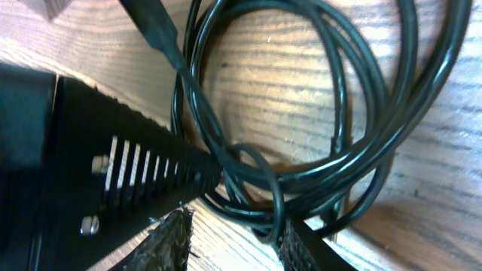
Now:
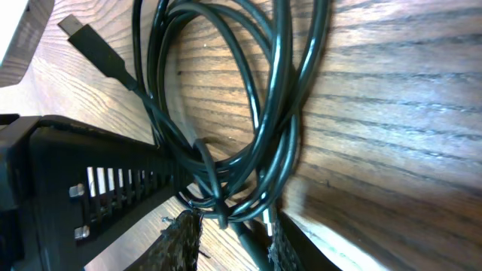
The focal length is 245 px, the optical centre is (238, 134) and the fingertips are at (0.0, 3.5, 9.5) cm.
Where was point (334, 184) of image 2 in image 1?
[423, 195]
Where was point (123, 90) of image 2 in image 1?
[127, 78]
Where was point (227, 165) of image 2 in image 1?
[291, 175]
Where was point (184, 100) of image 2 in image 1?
[224, 95]
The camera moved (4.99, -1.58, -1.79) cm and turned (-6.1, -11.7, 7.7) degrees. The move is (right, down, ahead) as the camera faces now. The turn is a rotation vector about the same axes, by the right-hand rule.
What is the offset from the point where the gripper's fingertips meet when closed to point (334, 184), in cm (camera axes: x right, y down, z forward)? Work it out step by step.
In image 1: (423, 195)
Lens distortion: small
With the camera's turn undone = (423, 195) rotated by (6.1, 11.7, -7.7) degrees = (519, 144)
Disparity in x = 519 − 334 = 185 px
Pixels from centre = 519 − 238 = 281 px
Depth = (focal length × move right − pixels from centre × move ahead) ÷ disparity = (245 × 4.99 − 281 × (-1.79)) ÷ 185 = (1222.55 − (-502.99)) ÷ 185 = 1725.54 ÷ 185 = 9.3 cm
Right of the camera = (x − centre x) × depth ÷ focal length = (334 − 238) × 9.3 ÷ 245 = 3.6 cm
Down from the camera = (y − centre y) × depth ÷ focal length = (184 − 134) × 9.3 ÷ 245 = 1.9 cm
From the fingertips = (right, down, depth) − fingertips = (3.6, 1.9, 9.3) − (0.0, 3.5, 9.5) = (3.6, -1.6, -0.2) cm
Between the fingers? maybe
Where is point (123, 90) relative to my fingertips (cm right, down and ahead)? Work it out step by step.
In image 1: (127, 78)
Lens distortion: small
With the camera's turn undone = (127, 78) rotated by (6.1, 11.7, -7.7) degrees = (173, 66)
Disparity in x = 173 − 123 = 50 px
Pixels from centre = 173 − 238 = -65 px
Depth = (focal length × move right − pixels from centre × move ahead) ÷ disparity = (245 × 4.99 − (-65) × (-1.79)) ÷ 50 = (1222.55 − 116.35) ÷ 50 = 1106.2 ÷ 50 = 22.1 cm
Right of the camera ≈ -10.5 cm
Down from the camera ≈ -4.0 cm
From the fingertips = (right, down, depth) − fingertips = (-10.5, -4.0, 22.1) − (0.0, 3.5, 9.5) = (-10.5, -7.5, 12.6) cm
Between the fingers? no
